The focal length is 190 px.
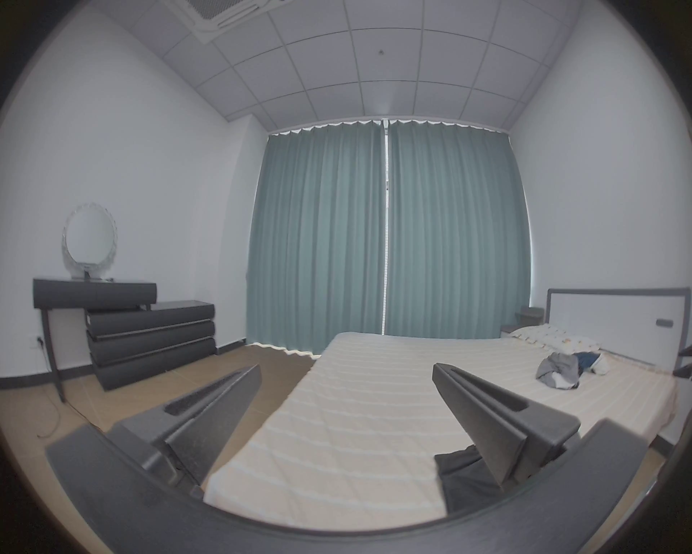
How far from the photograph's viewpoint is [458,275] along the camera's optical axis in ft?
5.639

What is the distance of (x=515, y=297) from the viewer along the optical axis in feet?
5.245

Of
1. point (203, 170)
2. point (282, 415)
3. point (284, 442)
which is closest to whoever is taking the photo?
point (284, 442)

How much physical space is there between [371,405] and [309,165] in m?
2.419

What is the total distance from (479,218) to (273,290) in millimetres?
2425

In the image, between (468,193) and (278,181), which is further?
(278,181)

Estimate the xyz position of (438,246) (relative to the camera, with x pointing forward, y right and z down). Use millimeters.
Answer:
(1767, 939, -315)

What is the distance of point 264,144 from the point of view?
7.105 feet

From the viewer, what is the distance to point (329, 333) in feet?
6.366

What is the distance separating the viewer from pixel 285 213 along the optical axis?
209.4 centimetres

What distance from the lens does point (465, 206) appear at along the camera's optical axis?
5.629ft

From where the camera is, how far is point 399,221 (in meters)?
1.843

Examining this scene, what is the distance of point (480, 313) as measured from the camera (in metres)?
1.665

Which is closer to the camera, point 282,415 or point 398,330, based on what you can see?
point 282,415

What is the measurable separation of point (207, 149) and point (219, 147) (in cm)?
22.2

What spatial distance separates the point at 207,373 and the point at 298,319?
106.4 centimetres

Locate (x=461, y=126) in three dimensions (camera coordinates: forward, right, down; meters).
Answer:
(1.725, 1.482, -1.921)

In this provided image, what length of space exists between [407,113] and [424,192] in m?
1.094

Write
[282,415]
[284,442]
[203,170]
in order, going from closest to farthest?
[284,442] → [282,415] → [203,170]

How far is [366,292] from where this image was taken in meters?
1.890

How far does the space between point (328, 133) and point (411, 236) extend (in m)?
1.692

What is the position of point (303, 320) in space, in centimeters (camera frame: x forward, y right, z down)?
(200.8, -46.2, 46.7)
